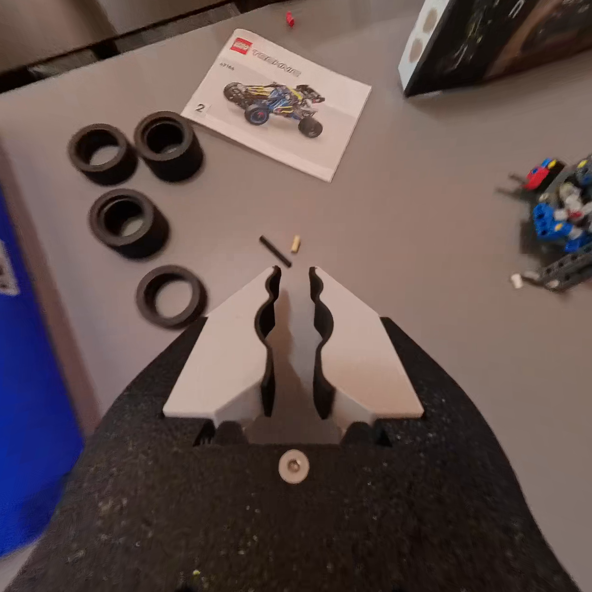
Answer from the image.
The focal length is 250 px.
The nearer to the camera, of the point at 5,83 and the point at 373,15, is the point at 5,83.
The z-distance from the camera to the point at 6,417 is 0.123 m.
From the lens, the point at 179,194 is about 0.194 m away.
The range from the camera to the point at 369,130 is 0.216 m.
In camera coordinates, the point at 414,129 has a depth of 0.218 m.
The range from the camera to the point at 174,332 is 0.174 m.
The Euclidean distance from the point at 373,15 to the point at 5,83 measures 0.333 m.
